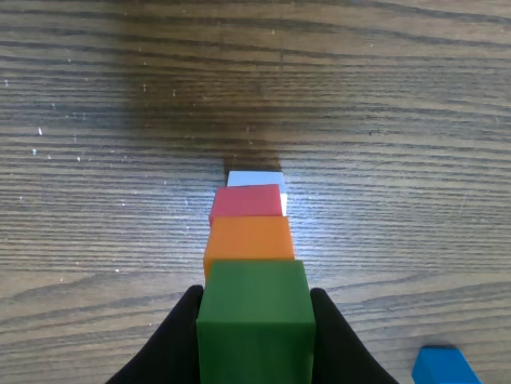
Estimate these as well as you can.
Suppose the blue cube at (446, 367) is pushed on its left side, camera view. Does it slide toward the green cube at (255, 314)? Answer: no
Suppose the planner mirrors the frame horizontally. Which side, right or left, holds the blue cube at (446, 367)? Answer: left
